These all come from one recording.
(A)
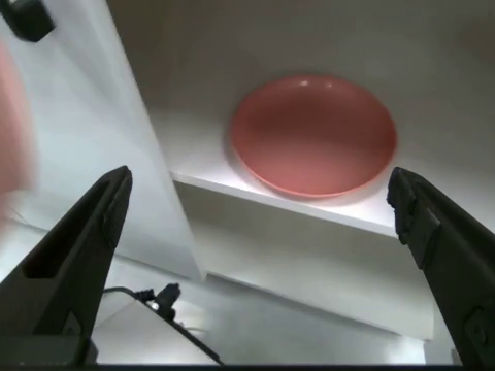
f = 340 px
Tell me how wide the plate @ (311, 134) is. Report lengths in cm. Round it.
Just about 16 cm.

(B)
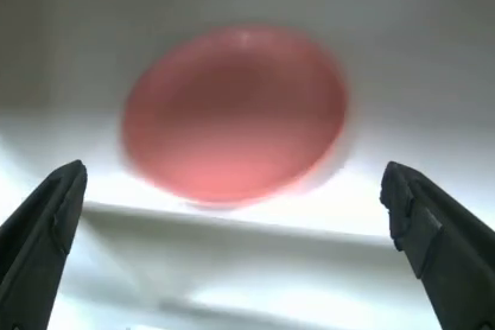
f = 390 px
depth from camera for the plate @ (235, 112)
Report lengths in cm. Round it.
About 28 cm.

